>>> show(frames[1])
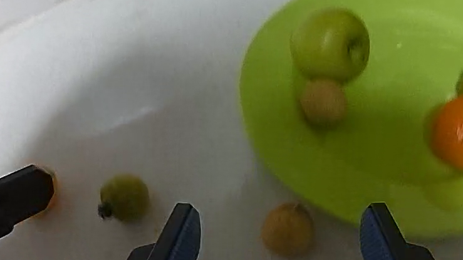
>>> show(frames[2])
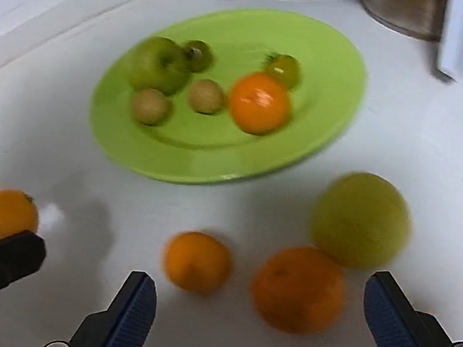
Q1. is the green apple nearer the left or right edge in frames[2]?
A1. left

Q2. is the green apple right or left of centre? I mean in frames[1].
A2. right

